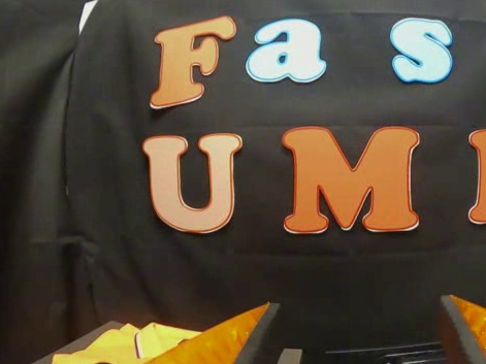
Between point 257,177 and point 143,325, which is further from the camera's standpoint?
point 143,325

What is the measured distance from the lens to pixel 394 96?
2.686 feet

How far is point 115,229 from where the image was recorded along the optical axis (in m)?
1.068

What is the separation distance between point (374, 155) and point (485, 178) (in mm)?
338

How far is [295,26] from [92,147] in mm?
807

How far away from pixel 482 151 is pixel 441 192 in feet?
0.621

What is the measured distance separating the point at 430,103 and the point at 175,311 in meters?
1.089

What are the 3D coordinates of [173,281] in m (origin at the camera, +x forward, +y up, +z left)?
(1.017, -0.356, 0.244)

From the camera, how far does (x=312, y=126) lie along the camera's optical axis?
87.6 cm

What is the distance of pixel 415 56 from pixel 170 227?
0.937 meters

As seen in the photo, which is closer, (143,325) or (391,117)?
(391,117)

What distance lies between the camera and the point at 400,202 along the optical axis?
0.812 metres

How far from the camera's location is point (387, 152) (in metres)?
0.817

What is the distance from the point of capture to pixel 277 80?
91.4cm

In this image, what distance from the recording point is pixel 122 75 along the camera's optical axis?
1.058m

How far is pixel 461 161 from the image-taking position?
0.765 meters

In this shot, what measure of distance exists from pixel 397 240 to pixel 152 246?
29.30 inches

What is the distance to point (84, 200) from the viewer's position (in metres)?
1.054

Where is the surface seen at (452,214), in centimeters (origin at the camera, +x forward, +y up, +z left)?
(77.6, -11.0, -56.3)

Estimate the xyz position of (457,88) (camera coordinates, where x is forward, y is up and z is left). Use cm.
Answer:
(76.7, 31.4, -59.5)

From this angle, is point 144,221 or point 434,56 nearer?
point 434,56
